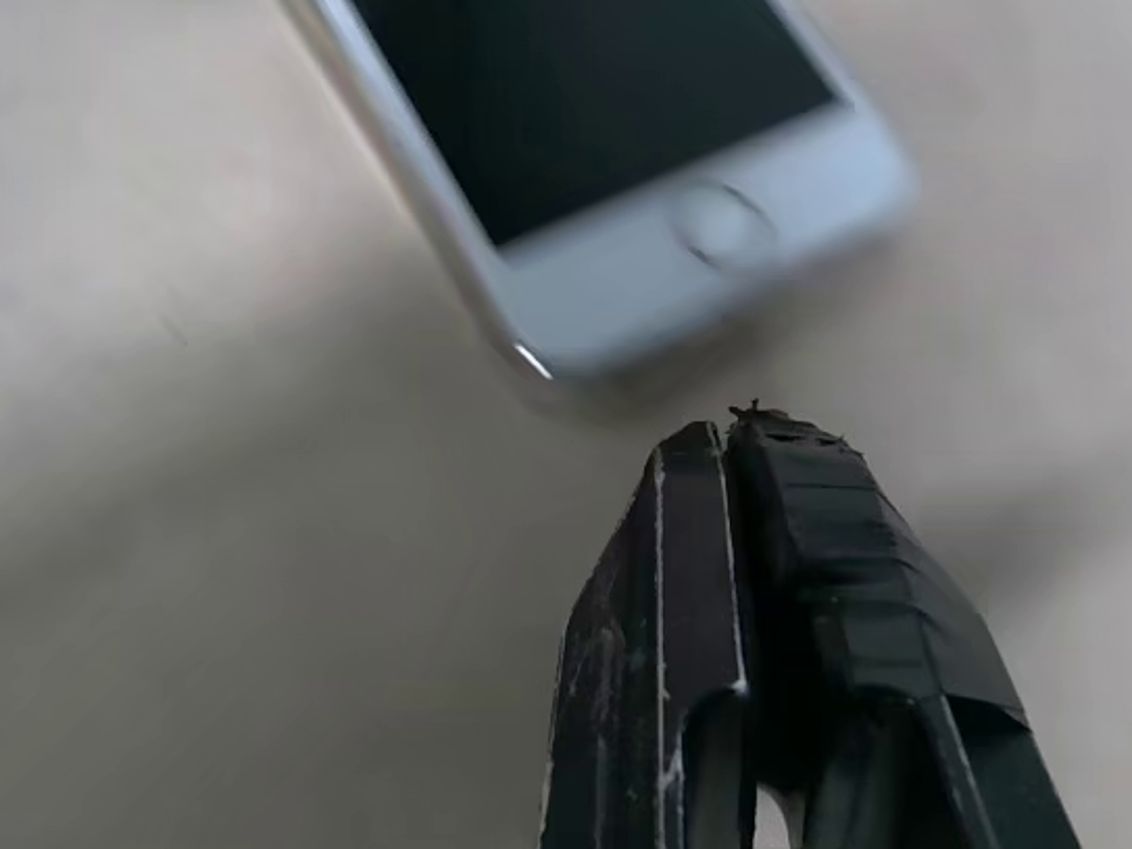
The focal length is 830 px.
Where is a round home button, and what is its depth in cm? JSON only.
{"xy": [722, 228], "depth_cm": 10.3}
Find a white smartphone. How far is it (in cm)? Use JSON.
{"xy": [730, 161], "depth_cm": 10.6}
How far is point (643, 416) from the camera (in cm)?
10.1
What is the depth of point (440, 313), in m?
0.101
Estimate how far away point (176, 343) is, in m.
0.096
